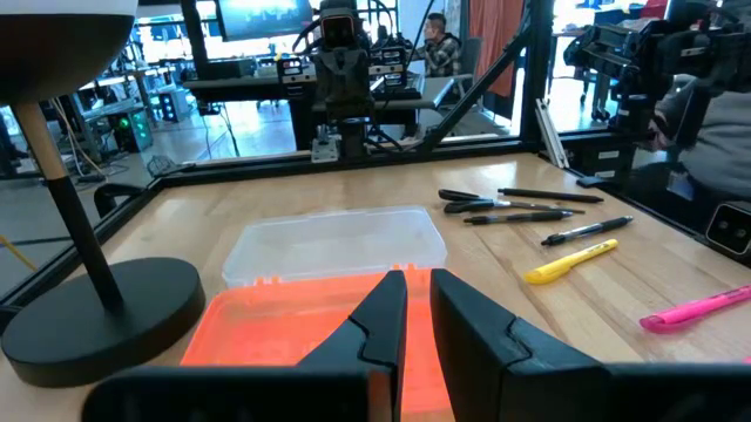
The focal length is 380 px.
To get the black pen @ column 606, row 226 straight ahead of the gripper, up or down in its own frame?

Down

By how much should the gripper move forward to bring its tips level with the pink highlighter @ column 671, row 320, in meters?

0.170 m

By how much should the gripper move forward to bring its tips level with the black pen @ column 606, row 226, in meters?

0.340 m

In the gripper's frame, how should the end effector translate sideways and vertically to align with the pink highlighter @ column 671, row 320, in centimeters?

Right 23.5 cm / down 13.5 cm

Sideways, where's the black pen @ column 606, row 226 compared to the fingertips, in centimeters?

Right 27.0 cm

